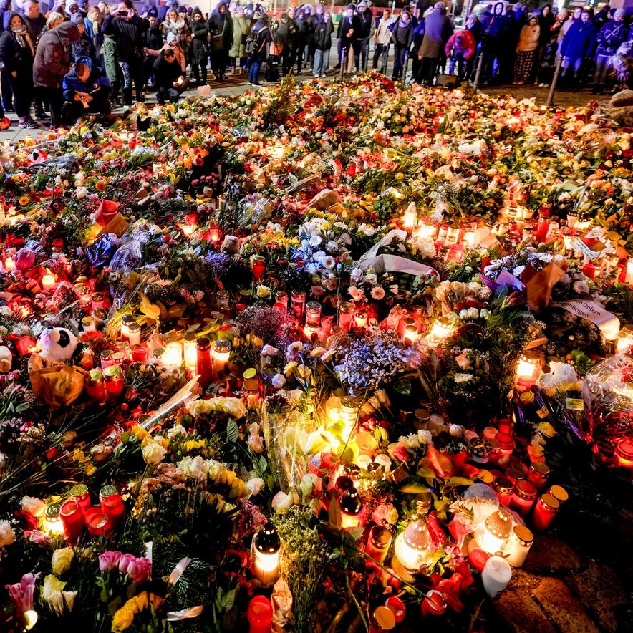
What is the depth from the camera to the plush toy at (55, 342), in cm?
365.2
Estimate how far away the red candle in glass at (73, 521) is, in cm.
263.3
